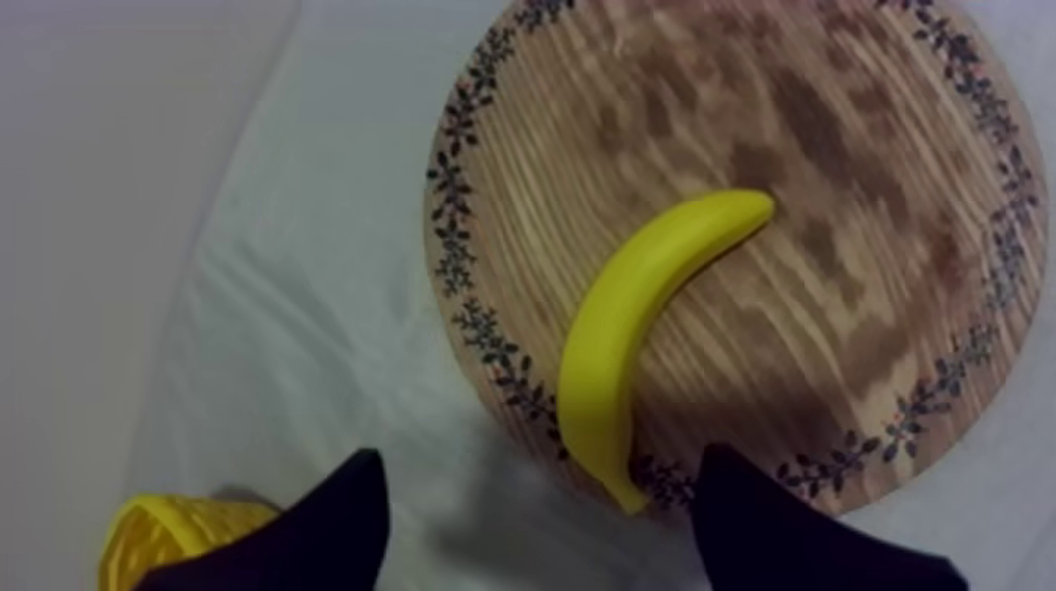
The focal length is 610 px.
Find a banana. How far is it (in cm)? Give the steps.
Position in the image: (629, 330)
Opposite edges: (584, 470), (704, 195)
Span in the image = √((704 - 584)² + (470 - 195)²) = 300 px
Actual span ≈ 14.4 cm
Distance = focal length × actual span / span in the image = 610 × 14.4 / 300 = 29.3 cm
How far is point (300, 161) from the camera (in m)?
0.399
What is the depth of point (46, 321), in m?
0.322
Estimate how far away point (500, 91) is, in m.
0.336
